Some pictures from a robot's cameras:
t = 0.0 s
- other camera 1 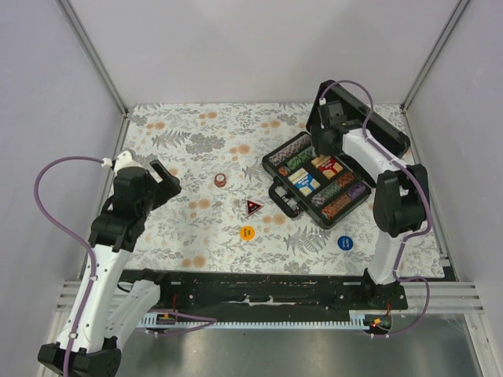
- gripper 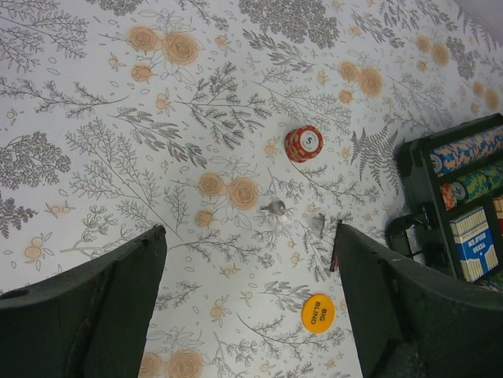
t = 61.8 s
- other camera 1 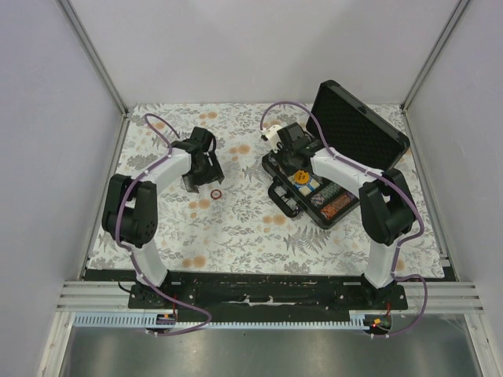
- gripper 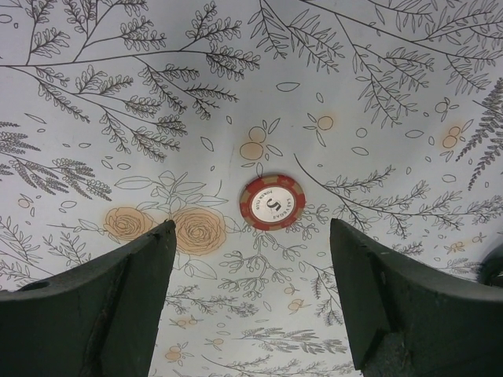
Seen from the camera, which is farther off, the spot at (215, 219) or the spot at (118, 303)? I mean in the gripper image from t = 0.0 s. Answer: spot at (215, 219)
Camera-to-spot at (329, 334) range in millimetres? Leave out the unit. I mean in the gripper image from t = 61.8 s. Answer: 271
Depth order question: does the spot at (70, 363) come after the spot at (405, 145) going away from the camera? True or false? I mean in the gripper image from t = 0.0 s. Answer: false
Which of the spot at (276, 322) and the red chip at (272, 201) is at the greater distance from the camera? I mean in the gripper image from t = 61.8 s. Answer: spot at (276, 322)
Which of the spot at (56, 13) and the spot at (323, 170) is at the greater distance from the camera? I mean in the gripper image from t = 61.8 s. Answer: spot at (323, 170)
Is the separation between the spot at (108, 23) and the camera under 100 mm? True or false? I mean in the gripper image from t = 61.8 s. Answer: false
